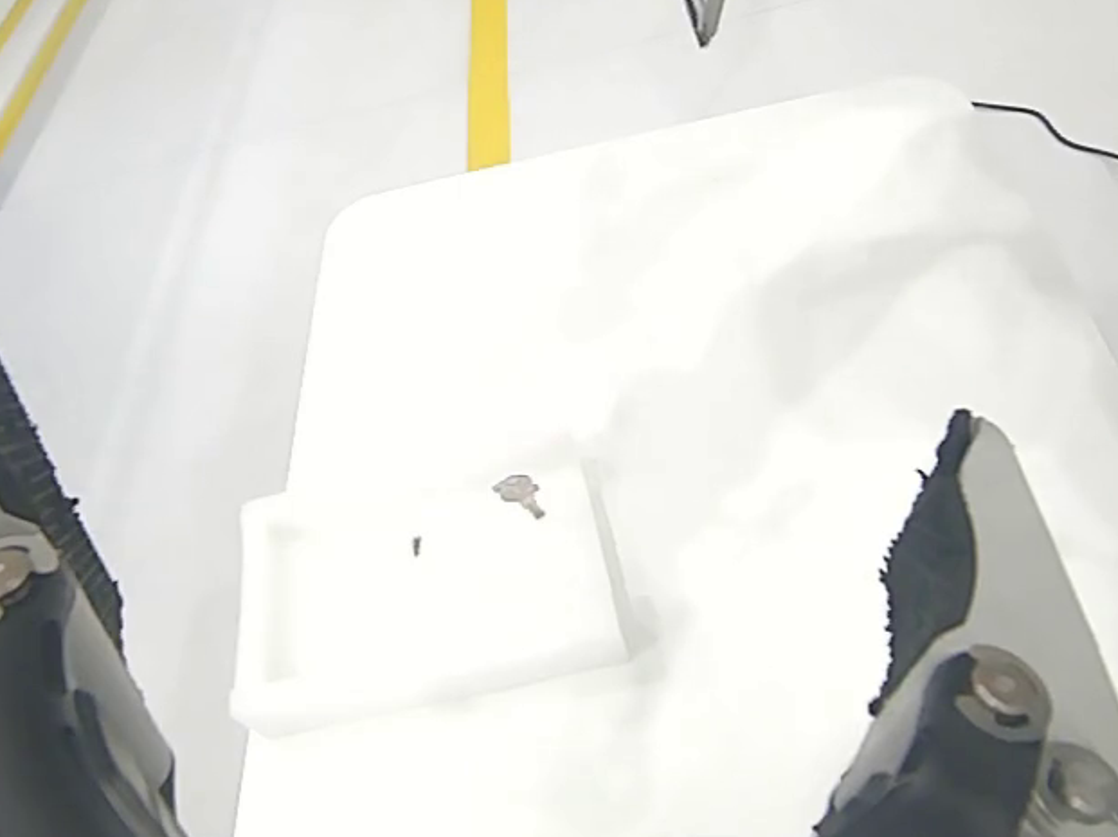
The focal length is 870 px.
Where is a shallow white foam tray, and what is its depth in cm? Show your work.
Location: (351, 623)
Edge pixels: (240, 622), (604, 553)
Apparent size = √((604 − 240)² + (622 − 553)²) = 370 px
True size ≈ 25.2 cm
Depth = focal length × true size / apparent size = 870 × 25.2 / 370 = 59.3 cm
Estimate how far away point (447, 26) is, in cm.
230.2
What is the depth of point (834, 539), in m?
0.540
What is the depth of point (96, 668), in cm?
8.7
